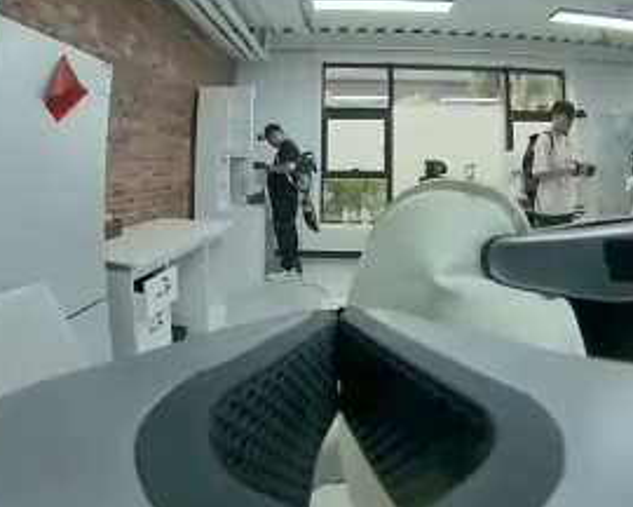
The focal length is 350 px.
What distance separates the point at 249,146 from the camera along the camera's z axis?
3.09m

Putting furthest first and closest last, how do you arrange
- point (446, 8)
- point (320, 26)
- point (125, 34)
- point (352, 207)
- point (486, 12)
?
point (352, 207) > point (320, 26) > point (486, 12) > point (446, 8) > point (125, 34)

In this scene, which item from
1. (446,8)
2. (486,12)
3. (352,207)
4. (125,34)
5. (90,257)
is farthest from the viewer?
(352,207)

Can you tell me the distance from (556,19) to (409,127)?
7.225 feet

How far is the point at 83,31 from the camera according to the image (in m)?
1.48

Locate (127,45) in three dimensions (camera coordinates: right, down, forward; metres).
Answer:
(-1.280, -1.280, 1.889)

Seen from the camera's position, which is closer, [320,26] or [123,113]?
[123,113]

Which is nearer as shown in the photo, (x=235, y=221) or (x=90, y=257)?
(x=90, y=257)

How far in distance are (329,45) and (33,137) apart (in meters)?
3.94

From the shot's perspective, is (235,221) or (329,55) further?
(329,55)

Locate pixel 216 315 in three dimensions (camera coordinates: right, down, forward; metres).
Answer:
(-0.706, 0.459, 2.577)

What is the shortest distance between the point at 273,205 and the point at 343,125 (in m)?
1.57

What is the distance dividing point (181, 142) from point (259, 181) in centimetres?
118.6

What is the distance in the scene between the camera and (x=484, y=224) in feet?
0.58

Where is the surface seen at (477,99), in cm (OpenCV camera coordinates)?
(212.9, -192.2, 402.4)

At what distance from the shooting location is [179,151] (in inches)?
113.22

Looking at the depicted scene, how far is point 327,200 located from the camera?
14.837 feet

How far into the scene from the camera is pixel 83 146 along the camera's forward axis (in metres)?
1.00

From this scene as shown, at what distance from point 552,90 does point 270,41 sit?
3928 mm

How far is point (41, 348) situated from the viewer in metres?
0.81

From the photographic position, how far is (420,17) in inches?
127.65

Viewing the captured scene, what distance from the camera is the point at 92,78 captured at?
0.95m

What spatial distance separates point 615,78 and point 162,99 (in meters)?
5.65
